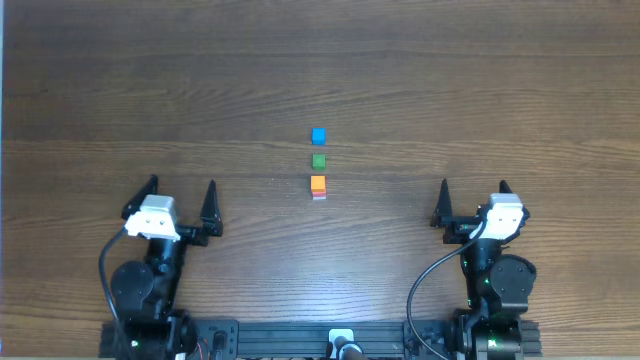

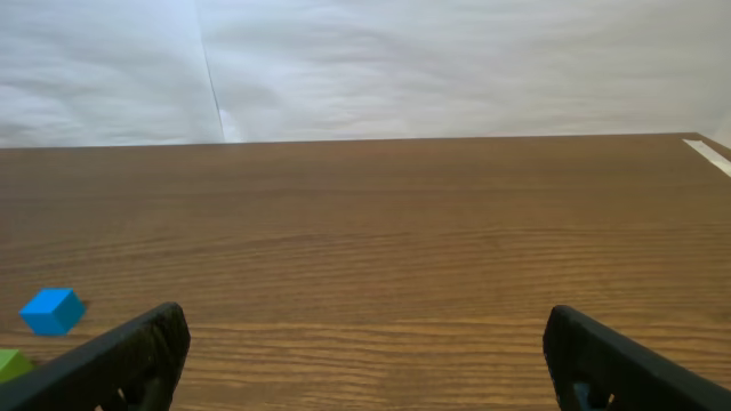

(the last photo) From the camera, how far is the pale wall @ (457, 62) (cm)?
56.4 cm
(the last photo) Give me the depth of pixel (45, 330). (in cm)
30.3 cm
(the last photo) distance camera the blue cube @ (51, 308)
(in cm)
29.7 cm
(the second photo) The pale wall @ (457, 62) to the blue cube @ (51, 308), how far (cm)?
56.2 cm
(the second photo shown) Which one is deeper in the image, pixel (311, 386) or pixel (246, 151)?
Pixel (246, 151)
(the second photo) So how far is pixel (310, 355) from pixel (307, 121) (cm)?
42.0 cm
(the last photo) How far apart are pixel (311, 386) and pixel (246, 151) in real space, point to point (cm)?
43.1 cm
